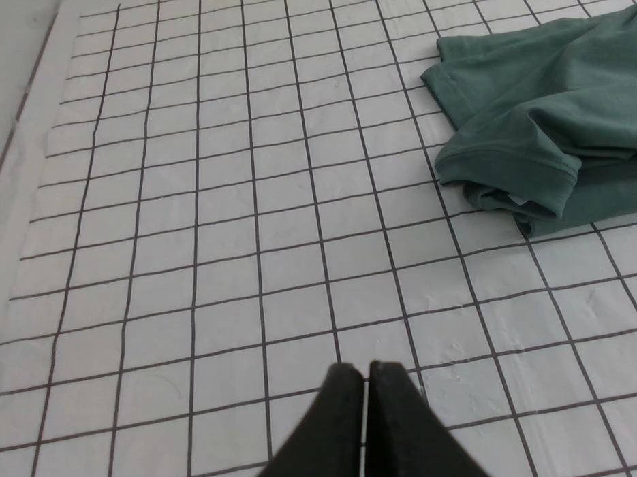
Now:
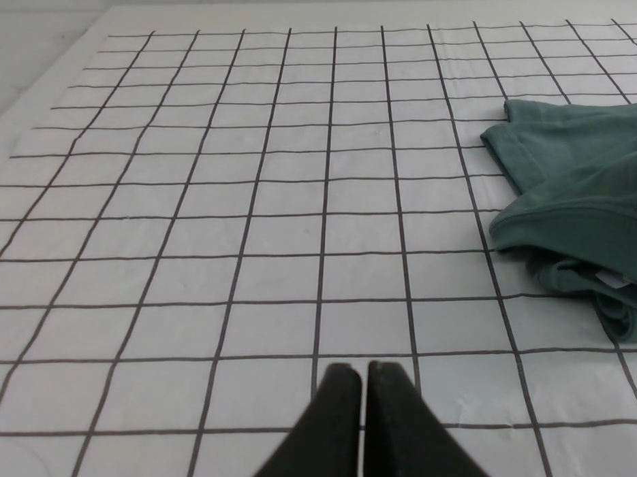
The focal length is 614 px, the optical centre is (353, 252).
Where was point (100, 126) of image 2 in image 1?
[108, 115]
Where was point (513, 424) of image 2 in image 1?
[462, 304]
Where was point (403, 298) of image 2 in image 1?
[380, 229]
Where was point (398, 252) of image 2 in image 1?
[370, 192]
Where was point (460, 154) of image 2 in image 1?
[407, 96]
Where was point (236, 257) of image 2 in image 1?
[253, 216]
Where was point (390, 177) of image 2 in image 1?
[354, 127]
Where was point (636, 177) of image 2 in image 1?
[526, 126]
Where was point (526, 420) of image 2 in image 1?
[470, 301]
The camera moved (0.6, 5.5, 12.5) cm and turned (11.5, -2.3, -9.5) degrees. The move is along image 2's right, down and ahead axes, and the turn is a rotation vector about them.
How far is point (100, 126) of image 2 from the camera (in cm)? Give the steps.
Same point in image 1: (108, 115)
Lens distortion: small
With the camera's turn undone = (108, 115) rotated by (-11.5, 2.3, 9.5) degrees = (158, 206)
Disparity in y = 206 − 126 = 80 px
Pixels from centre = 206 − 252 = -46 px
Depth = (focal length × move down − pixels from centre × move ahead) / disparity = (614 × 5.5 − (-46) × 12.5) / 80 = (3377 − (-575)) / 80 = 3952 / 80 = 49.4 cm
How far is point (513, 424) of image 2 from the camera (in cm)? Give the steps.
Same point in image 1: (462, 304)
Lens distortion: small
With the camera's turn undone = (462, 304) rotated by (-11.5, 2.3, 9.5) degrees = (472, 453)
Disparity in x = 472 − 513 = -41 px
Pixels from centre = 472 − 353 = 119 px
Depth = (focal length × move right − pixels from centre × move ahead) / disparity = (614 × 0.6 − 119 × 12.5) / (-41) = (368.4 − 1487.5) / (-41) = -1119.1 / (-41) = 27.3 cm
